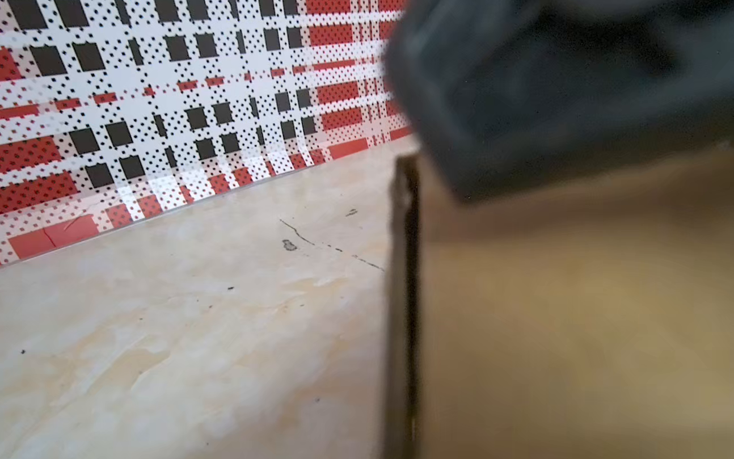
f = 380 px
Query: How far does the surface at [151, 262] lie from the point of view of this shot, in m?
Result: 0.343 m
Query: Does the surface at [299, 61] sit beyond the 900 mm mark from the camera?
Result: nope
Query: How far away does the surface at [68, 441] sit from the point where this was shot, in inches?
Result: 7.9 in
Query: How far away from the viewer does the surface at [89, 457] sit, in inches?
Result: 7.6 in
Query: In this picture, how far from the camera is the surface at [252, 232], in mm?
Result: 374 mm
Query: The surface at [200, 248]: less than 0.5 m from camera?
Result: yep
